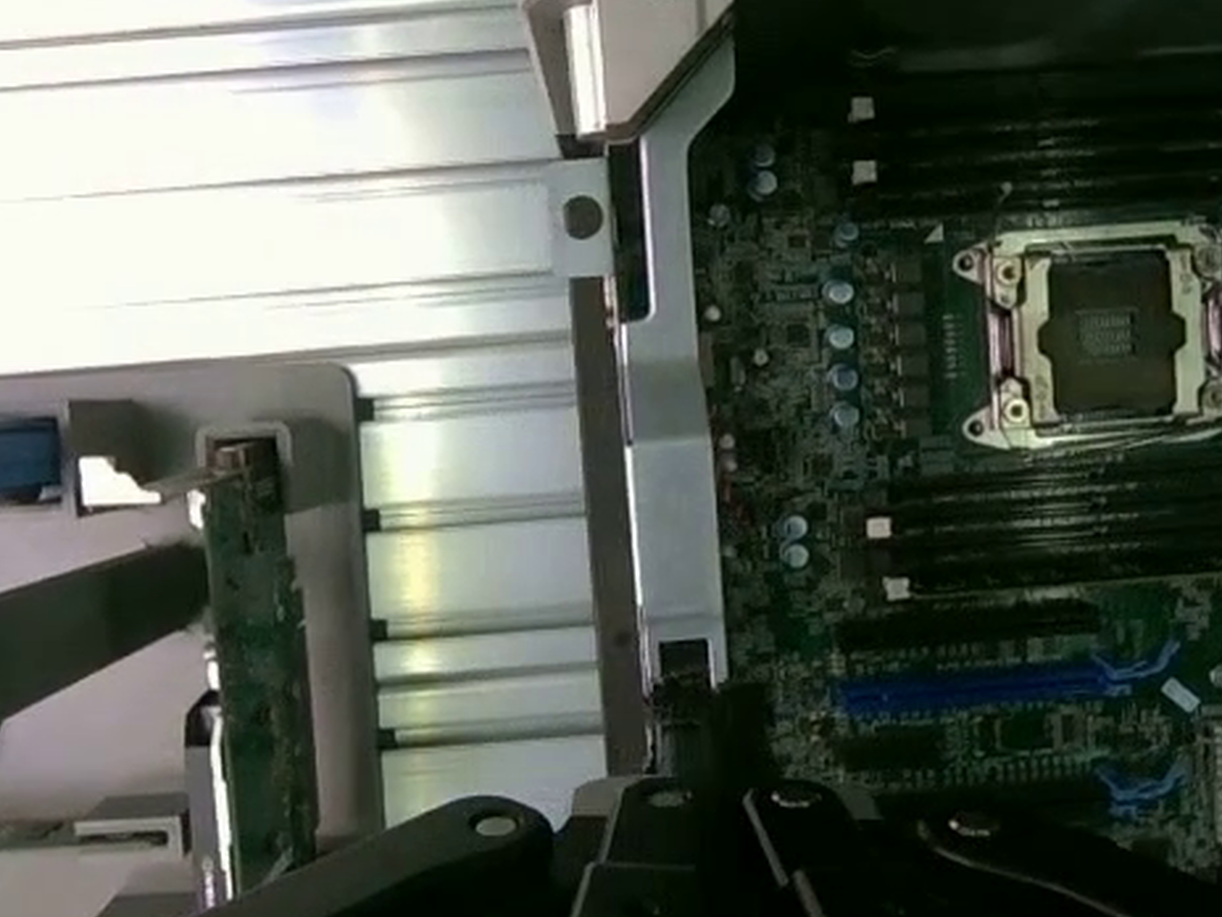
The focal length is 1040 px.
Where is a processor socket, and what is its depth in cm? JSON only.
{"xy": [1107, 314], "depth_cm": 35.1}
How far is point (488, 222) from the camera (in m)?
0.367
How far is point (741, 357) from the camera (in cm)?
35.2
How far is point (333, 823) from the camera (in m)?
0.371
